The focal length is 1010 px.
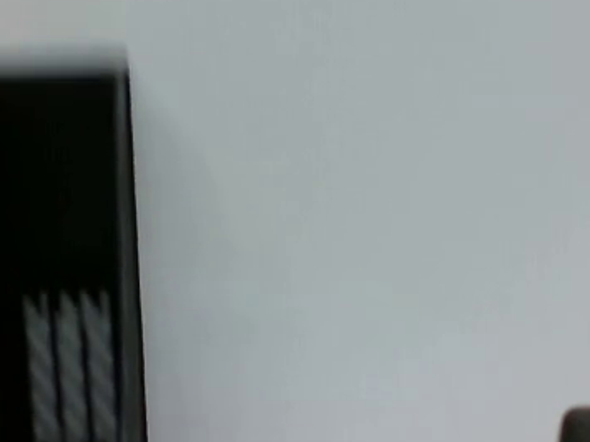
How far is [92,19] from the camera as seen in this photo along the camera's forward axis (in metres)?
0.55

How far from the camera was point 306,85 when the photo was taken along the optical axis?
560mm

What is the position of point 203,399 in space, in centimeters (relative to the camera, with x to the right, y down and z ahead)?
(-5.4, 10.6, 59.8)

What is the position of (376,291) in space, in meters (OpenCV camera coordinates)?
(0.047, 0.041, 0.588)

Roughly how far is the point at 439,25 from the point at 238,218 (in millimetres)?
154

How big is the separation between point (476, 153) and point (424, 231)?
0.05 metres

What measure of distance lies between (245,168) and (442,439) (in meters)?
0.20

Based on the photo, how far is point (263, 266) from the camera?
22.92 inches

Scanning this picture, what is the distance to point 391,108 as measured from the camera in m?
0.56

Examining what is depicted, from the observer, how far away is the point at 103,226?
0.57 meters

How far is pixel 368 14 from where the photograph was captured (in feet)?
1.81

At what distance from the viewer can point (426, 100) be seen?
0.56 m

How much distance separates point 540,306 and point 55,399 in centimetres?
28.8

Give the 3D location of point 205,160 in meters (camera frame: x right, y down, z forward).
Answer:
(-0.051, -0.034, 0.567)

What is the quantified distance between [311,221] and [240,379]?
105mm

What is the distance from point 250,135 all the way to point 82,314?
0.14 m

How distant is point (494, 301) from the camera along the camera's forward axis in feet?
1.94

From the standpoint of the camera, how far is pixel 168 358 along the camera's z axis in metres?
0.59
